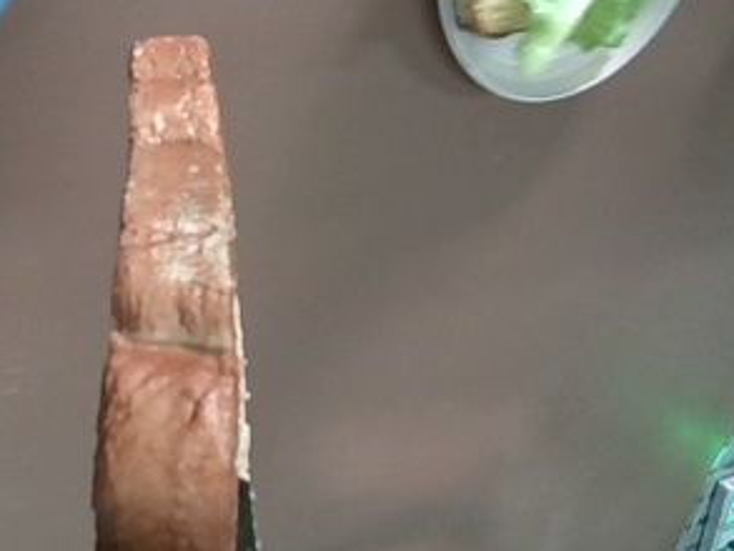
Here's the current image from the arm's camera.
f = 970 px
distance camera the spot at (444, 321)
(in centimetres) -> 73.9 cm
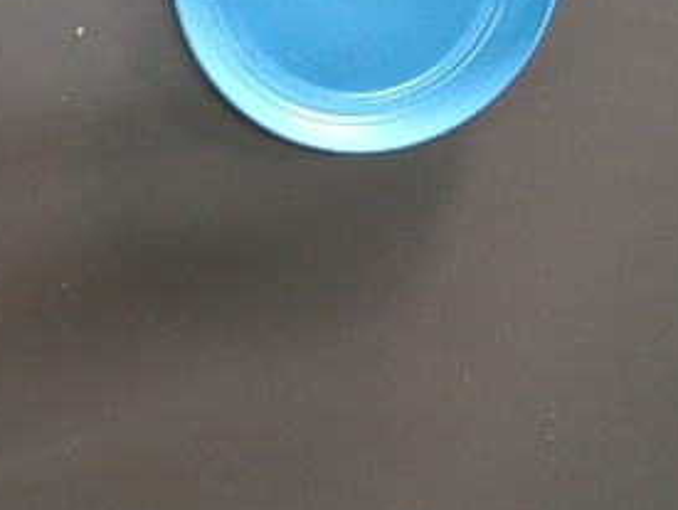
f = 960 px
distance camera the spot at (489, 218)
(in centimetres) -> 56.7 cm
